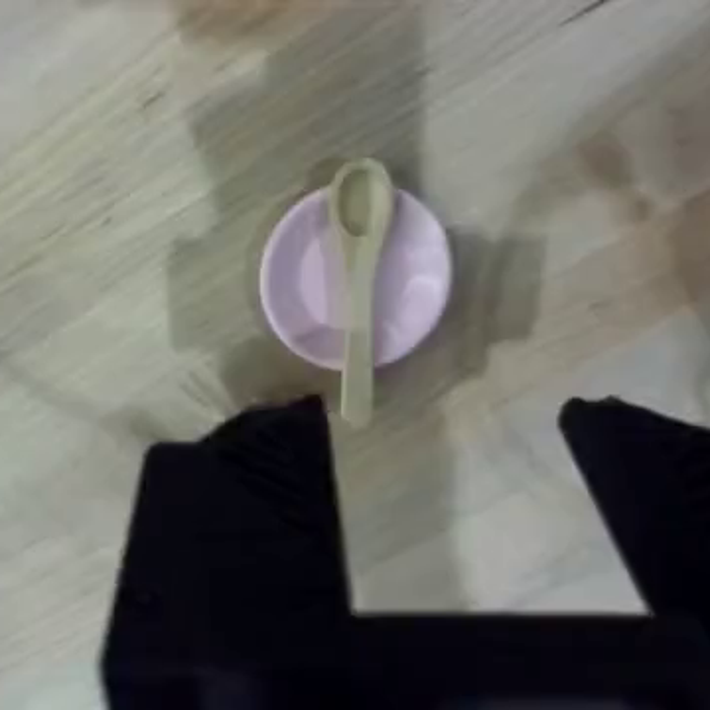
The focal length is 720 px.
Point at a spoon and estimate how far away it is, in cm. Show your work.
Position in the image: (359, 194)
Edges: (360, 160), (360, 425)
Apparent size = 425 - 160 = 265 px
Real size ≈ 10.9 cm
Distance from the camera = focal length × real size / apparent size = 720 × 10.9 / 265 = 29.6 cm
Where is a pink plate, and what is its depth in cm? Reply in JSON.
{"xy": [302, 273], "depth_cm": 29.5}
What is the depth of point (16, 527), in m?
0.330
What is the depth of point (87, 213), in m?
0.282
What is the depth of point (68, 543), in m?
0.335
